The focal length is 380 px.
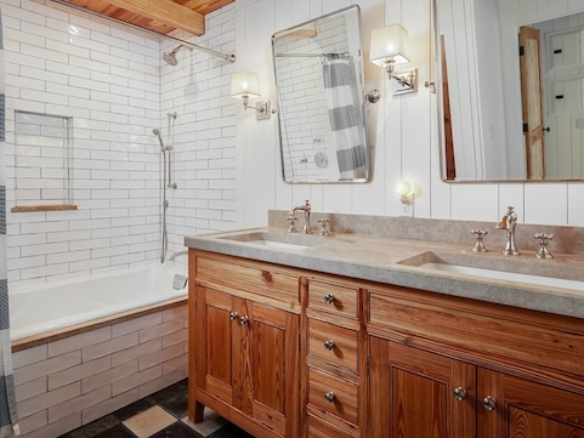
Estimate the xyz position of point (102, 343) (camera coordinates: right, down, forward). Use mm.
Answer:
(-1018, 669, 2007)

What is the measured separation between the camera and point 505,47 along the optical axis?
1562 mm

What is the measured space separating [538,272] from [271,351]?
1.04 metres

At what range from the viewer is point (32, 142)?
2.55m

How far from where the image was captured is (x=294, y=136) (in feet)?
7.44

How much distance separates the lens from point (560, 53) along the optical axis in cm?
144

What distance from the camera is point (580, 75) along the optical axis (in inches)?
55.6

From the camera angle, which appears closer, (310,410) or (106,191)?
(310,410)

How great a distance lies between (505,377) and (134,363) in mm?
1871

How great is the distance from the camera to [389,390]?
1.29 meters

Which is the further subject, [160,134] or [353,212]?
[160,134]

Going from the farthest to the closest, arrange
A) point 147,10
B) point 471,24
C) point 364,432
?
point 147,10 → point 471,24 → point 364,432

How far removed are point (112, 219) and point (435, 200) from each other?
8.05ft

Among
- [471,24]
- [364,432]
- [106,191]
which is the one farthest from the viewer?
[106,191]

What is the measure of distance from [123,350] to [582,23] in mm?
2555

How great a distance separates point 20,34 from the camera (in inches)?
95.8

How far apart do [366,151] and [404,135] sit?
20 centimetres

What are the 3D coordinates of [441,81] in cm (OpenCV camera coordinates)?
(67, -62, 172)

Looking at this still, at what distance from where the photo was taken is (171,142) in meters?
3.15

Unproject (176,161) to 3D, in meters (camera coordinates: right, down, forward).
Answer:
(-0.97, -0.48, 3.11)

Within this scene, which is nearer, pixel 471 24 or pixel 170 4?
pixel 471 24

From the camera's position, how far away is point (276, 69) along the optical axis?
230cm

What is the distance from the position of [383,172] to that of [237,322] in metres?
1.02
